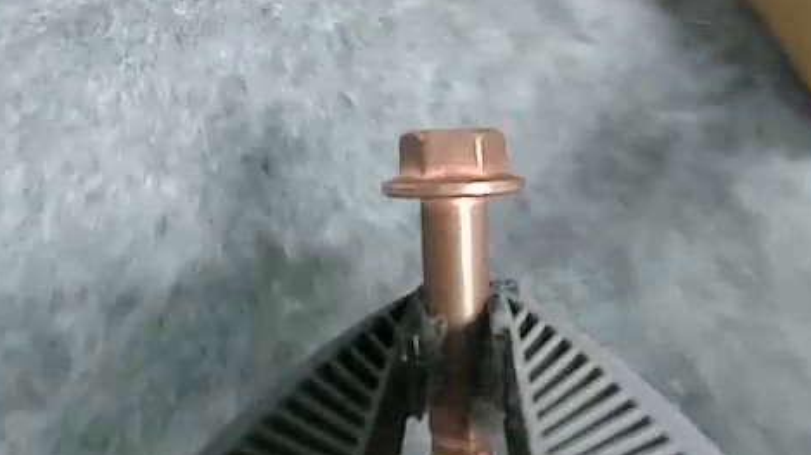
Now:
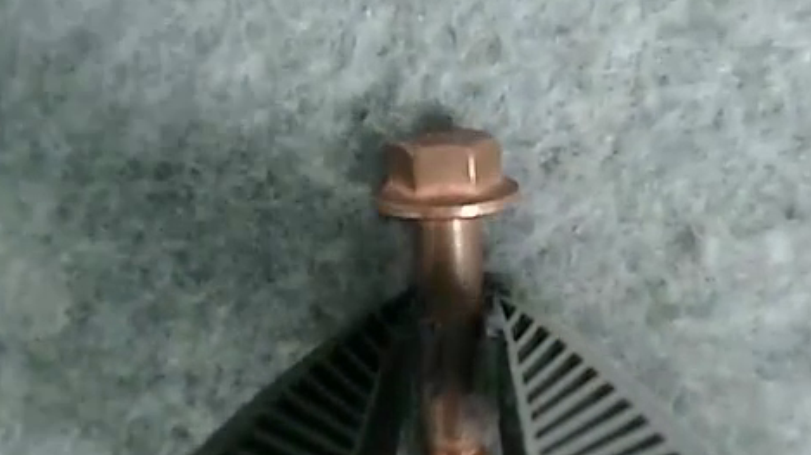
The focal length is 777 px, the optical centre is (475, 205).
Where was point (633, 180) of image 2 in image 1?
[229, 220]
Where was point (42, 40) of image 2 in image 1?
out of view
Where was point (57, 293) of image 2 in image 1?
out of view
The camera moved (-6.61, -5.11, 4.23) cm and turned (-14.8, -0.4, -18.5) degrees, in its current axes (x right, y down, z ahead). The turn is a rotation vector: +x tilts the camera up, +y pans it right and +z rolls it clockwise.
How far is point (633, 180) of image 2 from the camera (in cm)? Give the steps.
In image 1: (229, 220)
Lens distortion: small
Without the rotation = (229, 220) rotated by (14.8, 0.4, 18.5) degrees = (266, -63)
Disparity in x = 266 - 633 = -367 px
Pixels from centre = 266 - 475 = -209 px
Depth = (focal length · move right - pixels from centre · move ahead) / disparity = (777 · (-6.61) - (-209) · 4.23) / (-367) = (-5135.97 - (-884.07)) / (-367) = -4251.9 / (-367) = 11.6 cm
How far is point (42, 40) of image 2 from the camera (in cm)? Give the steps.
In image 1: out of view, so can't triangulate
Depth ≈ 11.4 cm
